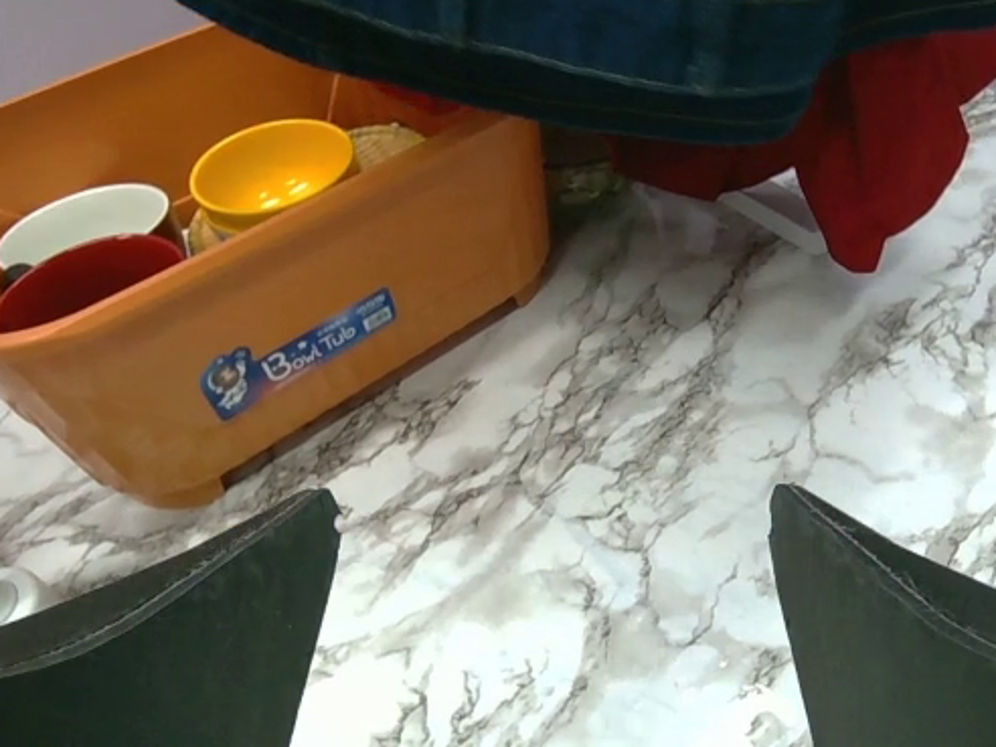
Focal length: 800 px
The separation between the fingertips and the orange basket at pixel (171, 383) measures 33.9 centimeters.
Measured left/right from the fingertips, the red garment at pixel (877, 146) sits 17.3 centimeters to the right.
Measured along the approach axis, the fingertips are short of the red garment at pixel (877, 146) by 31.1 centimeters.
